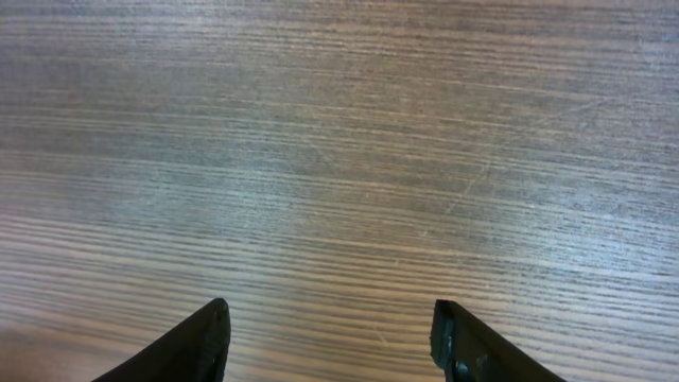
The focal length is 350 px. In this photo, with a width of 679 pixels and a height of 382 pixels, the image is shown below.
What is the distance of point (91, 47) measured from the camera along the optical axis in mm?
146

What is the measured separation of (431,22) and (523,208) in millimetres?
87

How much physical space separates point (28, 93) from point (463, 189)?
0.21m

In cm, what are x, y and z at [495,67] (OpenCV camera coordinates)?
(5.7, -4.4, 12.2)

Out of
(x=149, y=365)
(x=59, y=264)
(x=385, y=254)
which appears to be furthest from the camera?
(x=59, y=264)

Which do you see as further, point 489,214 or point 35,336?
point 35,336

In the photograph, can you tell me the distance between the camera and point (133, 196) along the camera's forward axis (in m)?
0.18

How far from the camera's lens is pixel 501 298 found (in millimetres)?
176

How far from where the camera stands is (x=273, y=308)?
0.21 meters

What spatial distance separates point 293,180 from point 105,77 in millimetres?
95

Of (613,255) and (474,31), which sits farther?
(613,255)

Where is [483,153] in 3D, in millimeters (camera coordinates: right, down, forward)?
(60, -15, 139)

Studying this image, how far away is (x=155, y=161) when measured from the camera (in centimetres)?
17.1

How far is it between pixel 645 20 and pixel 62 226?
11.58 inches

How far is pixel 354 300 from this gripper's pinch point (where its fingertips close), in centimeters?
10.5

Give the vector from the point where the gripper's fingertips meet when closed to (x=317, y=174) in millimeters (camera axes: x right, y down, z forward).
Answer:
(-8, -42, 63)

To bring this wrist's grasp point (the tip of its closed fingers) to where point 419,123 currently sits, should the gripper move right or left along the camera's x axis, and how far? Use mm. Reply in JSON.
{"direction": "right", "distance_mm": 34}

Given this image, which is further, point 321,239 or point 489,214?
point 321,239

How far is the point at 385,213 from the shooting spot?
0.16m

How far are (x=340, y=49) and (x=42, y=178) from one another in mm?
182

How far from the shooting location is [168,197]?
0.595ft

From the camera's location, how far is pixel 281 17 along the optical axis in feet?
0.42

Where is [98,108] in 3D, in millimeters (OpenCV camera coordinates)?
(-112, -38, 161)

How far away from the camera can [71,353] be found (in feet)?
0.95

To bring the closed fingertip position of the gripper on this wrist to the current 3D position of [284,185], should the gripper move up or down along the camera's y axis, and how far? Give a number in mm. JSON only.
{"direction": "up", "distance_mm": 37}

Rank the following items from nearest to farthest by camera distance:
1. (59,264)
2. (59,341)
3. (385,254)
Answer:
(385,254), (59,264), (59,341)

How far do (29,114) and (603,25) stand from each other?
0.25 meters
